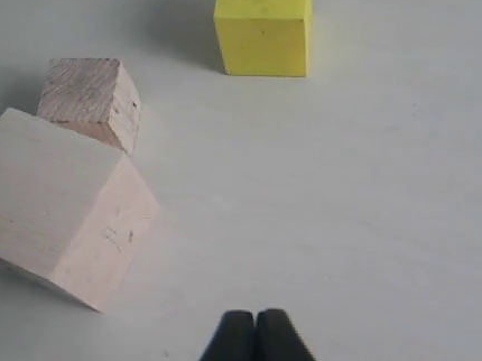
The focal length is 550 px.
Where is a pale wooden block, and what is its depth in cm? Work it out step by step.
Position in the image: (46, 197)
Edge pixels: (17, 266), (85, 136)
Apparent span = sqrt((85 - 17)**2 + (266 - 136)**2) = 147 px
Real span ~ 7.9 cm
Depth = focal length * real span / apparent span = 550 * 7.9 / 147 = 29.6 cm
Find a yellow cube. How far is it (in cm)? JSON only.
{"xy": [263, 6], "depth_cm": 36.2}
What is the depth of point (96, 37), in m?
0.449
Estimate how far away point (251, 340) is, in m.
0.100
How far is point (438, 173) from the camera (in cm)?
36.4
